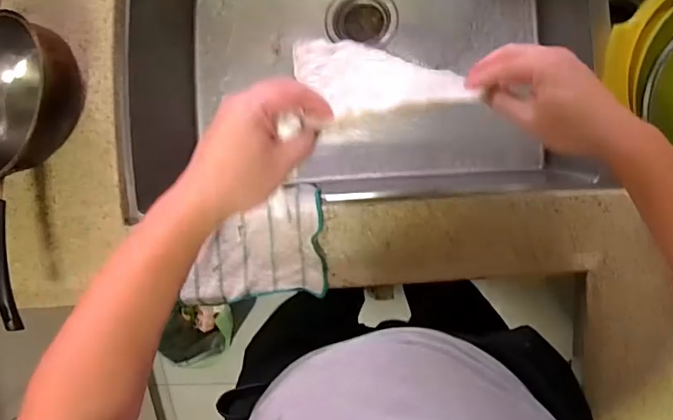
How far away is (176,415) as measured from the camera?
4.539ft

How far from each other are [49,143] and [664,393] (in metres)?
0.814

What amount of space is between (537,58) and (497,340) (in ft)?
0.861

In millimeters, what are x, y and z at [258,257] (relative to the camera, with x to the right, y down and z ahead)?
(-86, 50, 554)

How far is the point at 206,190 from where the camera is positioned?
36.1 cm

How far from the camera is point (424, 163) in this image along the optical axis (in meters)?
0.757

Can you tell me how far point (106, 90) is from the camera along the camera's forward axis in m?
0.555

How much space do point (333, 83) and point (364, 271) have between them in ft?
0.650

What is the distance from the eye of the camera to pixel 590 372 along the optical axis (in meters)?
0.526

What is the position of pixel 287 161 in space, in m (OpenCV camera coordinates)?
(-0.039, -0.037, 0.397)

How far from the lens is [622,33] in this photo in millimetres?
451

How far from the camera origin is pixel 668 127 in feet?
1.859

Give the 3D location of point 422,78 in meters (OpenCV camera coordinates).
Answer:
(0.075, -0.122, 0.458)

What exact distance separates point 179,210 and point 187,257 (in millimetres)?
34

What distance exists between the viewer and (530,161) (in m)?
0.716

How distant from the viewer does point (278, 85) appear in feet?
1.301
